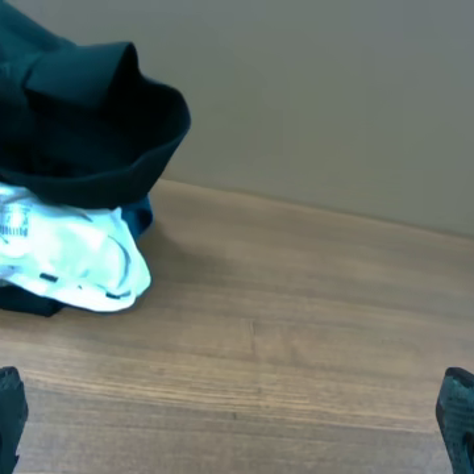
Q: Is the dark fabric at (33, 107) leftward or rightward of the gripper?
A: Left.
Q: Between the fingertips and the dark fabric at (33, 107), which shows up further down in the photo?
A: The fingertips.
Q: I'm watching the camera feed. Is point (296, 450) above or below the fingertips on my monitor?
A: Below.
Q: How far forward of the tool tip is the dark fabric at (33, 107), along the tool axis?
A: 230 mm.
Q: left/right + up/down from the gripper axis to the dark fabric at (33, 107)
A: 138 mm to the left, then 24 mm up.
